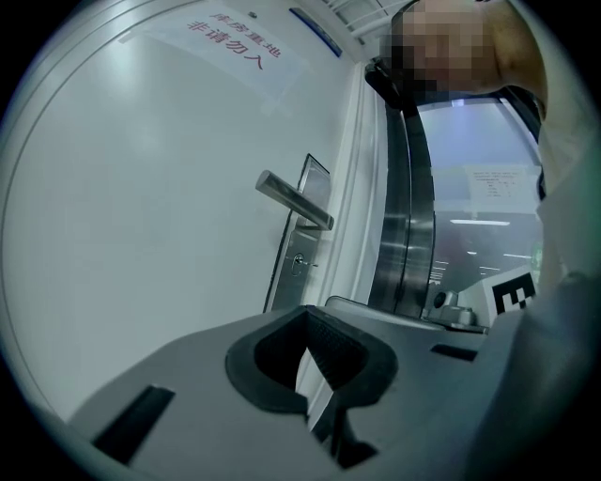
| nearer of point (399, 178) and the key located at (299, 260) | The key located at (299, 260) |
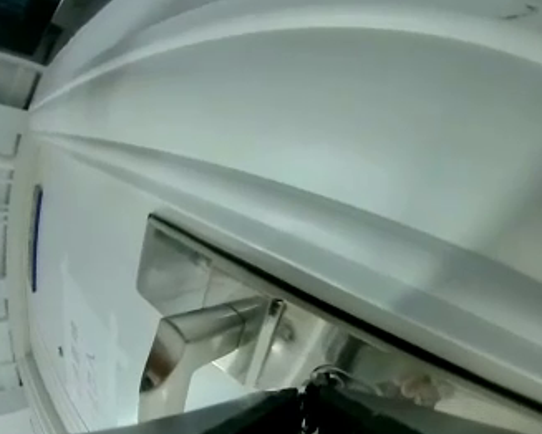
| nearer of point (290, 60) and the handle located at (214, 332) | Point (290, 60) |
